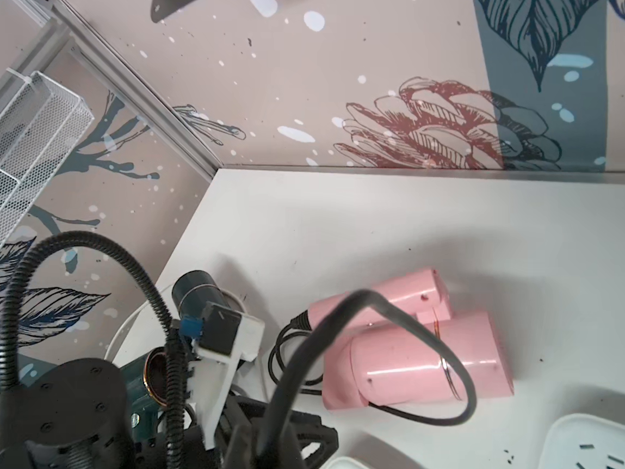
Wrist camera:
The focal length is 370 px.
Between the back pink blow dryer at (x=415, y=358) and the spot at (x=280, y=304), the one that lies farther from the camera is the spot at (x=280, y=304).
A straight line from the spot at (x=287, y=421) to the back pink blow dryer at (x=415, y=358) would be 248 millimeters long.
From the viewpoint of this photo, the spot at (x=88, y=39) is 553 millimeters away.
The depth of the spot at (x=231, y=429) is 261 millimeters.
